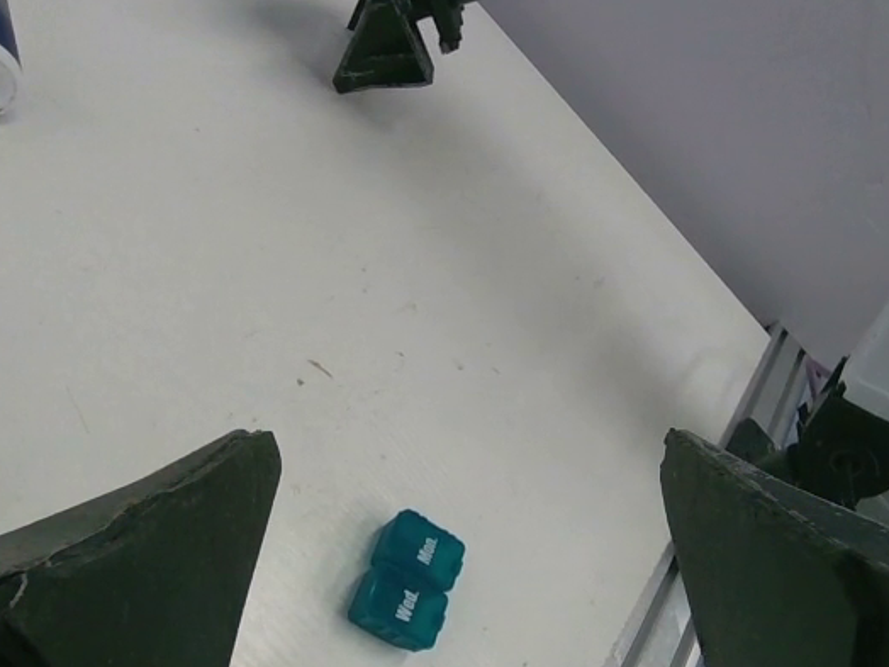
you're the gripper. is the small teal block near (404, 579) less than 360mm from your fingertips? yes
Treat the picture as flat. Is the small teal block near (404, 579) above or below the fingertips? below
